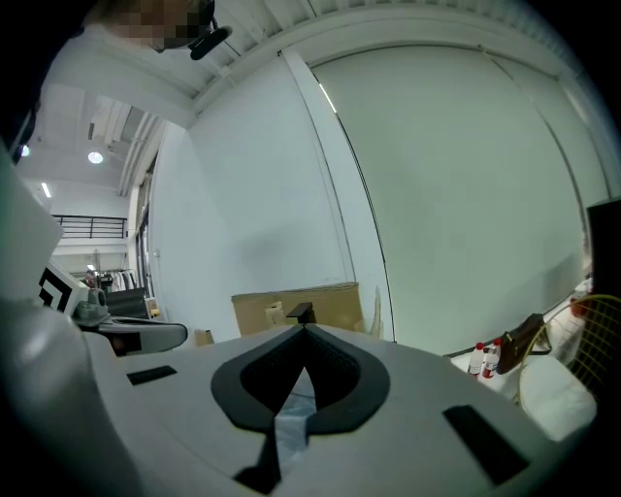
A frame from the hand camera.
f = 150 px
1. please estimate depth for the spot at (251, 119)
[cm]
66.7
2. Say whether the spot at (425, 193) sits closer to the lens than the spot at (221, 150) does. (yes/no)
Yes
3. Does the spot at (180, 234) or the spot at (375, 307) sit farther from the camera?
spot at (180, 234)
